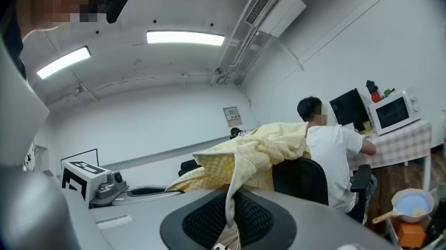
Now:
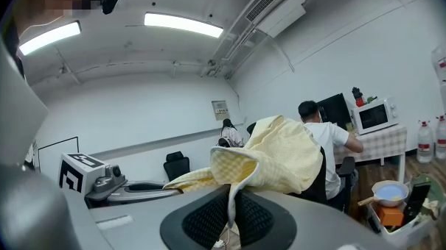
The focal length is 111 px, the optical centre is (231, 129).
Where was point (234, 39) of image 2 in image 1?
[238, 44]
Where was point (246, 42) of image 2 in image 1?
[251, 45]
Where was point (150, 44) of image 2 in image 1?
[158, 59]
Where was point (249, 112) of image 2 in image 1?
[262, 116]
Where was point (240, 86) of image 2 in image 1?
[251, 90]
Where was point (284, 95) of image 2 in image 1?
[296, 96]
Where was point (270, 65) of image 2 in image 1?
[279, 65]
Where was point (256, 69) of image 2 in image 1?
[265, 72]
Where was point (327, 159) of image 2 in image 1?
[339, 169]
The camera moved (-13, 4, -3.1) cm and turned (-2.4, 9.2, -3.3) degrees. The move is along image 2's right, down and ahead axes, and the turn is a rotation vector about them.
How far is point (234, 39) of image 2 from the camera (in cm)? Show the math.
Match in image 1: (238, 44)
Lens distortion: too large to triangulate
Depth ≈ 212.2 cm
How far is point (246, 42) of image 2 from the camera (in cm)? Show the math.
Match in image 1: (251, 45)
Lens distortion: too large to triangulate
Depth ≈ 228.3 cm
